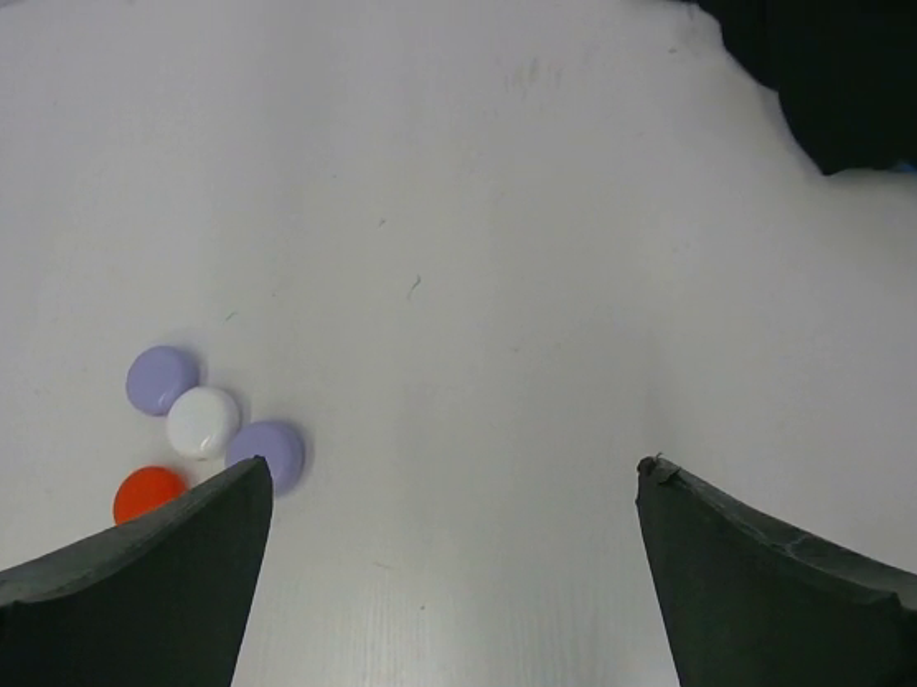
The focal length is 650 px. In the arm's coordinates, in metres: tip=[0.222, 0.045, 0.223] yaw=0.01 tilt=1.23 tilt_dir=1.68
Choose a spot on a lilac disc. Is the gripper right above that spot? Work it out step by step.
Lilac disc: pixel (162, 371)
Spot straight below the gripper: (560, 554)
Gap right in the picture ≈ -0.257 m
Gap up in the picture ≈ 0.124 m
Picture right, in the arm's axes = (cos(yaw), sin(yaw)) = (cos(0.01), sin(0.01)) = (1.000, 0.010)
Picture up, in the arm's axes = (-sin(yaw), cos(yaw)) = (-0.010, 1.000)
Move = gap right × picture right + gap up × picture up = -0.257 × (1.000, 0.010) + 0.124 × (-0.010, 1.000) = (-0.258, 0.121) m
Goal = tip + move = (0.222, 0.045) + (-0.258, 0.121) = (-0.036, 0.166) m
Length of the move = √((-0.258)² + 0.121²) = 0.285 m
Lined up (within 0.02 m)? 0.285 ≥ 0.02, so no
